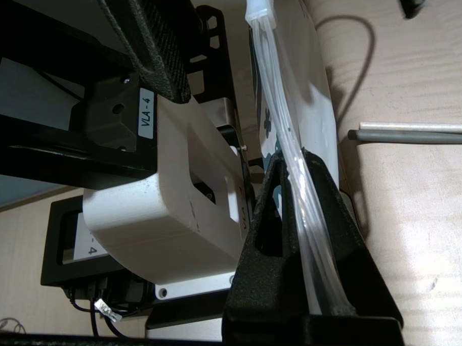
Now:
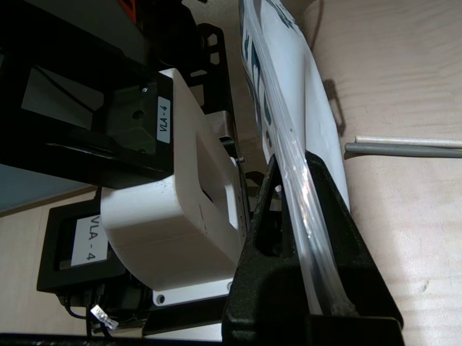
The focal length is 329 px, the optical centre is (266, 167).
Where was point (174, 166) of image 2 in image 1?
[157, 164]
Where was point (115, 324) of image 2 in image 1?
[119, 317]
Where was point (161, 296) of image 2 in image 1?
[163, 290]
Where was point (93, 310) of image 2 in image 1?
[96, 304]
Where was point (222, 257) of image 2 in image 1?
[222, 254]
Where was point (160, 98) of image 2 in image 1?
[142, 90]
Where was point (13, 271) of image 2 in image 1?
[32, 259]
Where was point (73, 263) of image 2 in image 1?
[75, 257]
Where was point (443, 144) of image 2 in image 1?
[455, 129]
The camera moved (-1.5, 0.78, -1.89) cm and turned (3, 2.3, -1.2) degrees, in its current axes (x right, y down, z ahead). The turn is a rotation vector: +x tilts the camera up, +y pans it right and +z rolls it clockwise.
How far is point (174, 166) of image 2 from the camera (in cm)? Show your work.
In image 1: (157, 164)
Lens distortion: small
Corrected for the turn = (157, 164) rotated by (-3, -2.3, 1.2) degrees = (142, 179)
Parallax in x = 142 - 174 = -32 px
Pixels from centre = 142 - 266 = -124 px
Depth = (focal length × move right - pixels from centre × move ahead) / parallax = (329 × (-1.5) - (-124) × (-1.89)) / (-32) = (-493.5 - 234.36) / (-32) = -727.86 / (-32) = 22.7 cm
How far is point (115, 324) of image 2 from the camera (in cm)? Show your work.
In image 1: (119, 317)
Lens distortion: small
Corrected for the turn = (119, 317) rotated by (-3, -2.3, 1.2) degrees = (95, 338)
Parallax in x = 95 - 115 = -20 px
Pixels from centre = 95 - 266 = -171 px
Depth = (focal length × move right - pixels from centre × move ahead) / parallax = (329 × (-1.5) - (-171) × (-1.89)) / (-20) = (-493.5 - 323.19) / (-20) = -816.69 / (-20) = 40.8 cm
